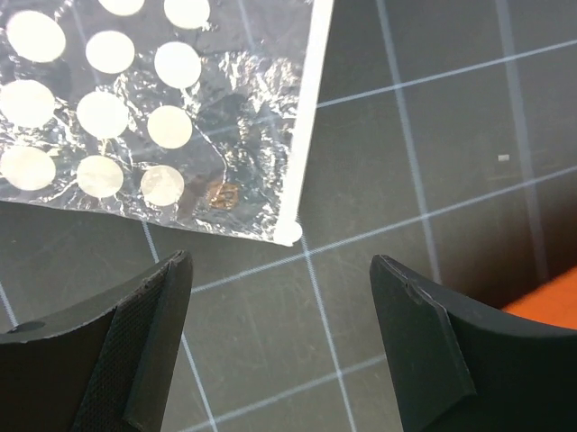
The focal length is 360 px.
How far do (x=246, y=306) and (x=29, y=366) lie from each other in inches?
8.84

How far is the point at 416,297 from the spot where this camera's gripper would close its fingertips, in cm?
6.5

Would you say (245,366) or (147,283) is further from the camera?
(245,366)

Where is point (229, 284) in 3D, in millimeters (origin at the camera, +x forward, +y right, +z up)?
(269, -46, -51)

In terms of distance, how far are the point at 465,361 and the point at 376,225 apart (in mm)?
218

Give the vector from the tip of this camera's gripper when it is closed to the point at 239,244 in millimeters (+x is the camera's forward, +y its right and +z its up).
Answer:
(118, -34, -2)

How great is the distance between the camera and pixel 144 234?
0.25m

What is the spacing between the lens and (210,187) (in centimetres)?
25.6

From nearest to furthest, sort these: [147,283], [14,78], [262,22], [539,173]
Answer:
[147,283], [14,78], [262,22], [539,173]

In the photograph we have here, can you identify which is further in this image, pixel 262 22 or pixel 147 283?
pixel 262 22

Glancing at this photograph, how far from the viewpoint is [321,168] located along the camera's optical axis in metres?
0.27

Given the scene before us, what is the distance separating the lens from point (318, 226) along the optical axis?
277 millimetres

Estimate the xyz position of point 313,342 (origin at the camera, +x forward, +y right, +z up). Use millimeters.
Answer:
(287, 20, -101)

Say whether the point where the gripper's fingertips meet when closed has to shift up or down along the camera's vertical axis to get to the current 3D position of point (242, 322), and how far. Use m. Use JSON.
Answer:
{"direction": "down", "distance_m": 0.063}

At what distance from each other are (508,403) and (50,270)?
0.904ft

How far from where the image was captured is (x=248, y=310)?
275 millimetres

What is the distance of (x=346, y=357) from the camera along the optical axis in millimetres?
294

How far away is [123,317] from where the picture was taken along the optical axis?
86 mm

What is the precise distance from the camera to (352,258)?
0.28m

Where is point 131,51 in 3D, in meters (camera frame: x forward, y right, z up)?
(0.228, -0.103, 0.109)

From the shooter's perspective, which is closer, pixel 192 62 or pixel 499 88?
pixel 192 62

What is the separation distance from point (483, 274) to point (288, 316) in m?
0.18

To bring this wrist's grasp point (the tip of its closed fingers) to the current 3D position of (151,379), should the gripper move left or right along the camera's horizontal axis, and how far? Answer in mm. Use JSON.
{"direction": "left", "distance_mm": 37}

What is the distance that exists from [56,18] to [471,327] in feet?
0.90

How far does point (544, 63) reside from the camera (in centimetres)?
29.7

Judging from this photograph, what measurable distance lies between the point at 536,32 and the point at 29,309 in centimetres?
44.9

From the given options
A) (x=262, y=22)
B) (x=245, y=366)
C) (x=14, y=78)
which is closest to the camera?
(x=14, y=78)
